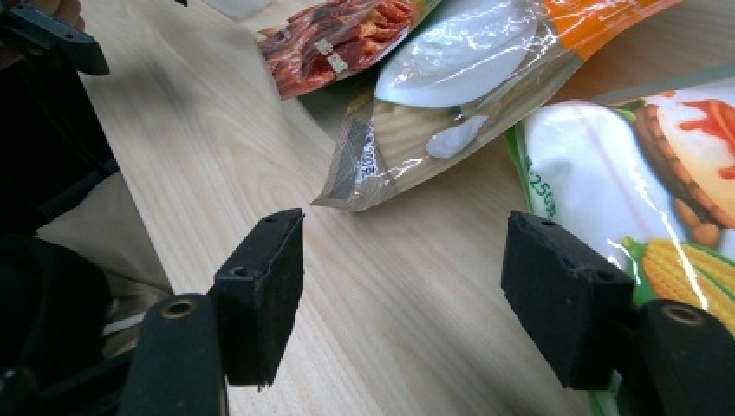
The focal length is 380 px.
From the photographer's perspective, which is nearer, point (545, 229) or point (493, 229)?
point (545, 229)

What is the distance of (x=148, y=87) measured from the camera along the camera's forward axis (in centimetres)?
30.7

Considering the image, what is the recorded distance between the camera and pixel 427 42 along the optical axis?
18.3 centimetres

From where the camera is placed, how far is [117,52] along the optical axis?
1.188ft

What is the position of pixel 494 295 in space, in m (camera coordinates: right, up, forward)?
(0.050, -0.033, 0.146)

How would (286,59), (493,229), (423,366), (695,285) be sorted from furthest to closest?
(286,59) > (493,229) > (423,366) > (695,285)

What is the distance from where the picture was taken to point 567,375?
0.241 ft

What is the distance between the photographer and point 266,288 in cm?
7.1

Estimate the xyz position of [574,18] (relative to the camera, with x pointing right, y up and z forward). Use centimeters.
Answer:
(8.7, 8.0, 15.6)

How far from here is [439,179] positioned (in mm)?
182

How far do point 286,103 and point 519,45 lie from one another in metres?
0.146

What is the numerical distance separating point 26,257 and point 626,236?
0.387 meters

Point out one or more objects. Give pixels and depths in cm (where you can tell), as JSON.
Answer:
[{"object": "corn-picture packet", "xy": [643, 174], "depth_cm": 10.0}, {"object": "clear pouch", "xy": [434, 113]}]

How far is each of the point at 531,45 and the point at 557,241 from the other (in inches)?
4.45

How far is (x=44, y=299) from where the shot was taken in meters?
0.270

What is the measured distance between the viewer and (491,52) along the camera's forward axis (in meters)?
0.165

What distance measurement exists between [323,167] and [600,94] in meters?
0.145

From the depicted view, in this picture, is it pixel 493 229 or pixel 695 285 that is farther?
pixel 493 229
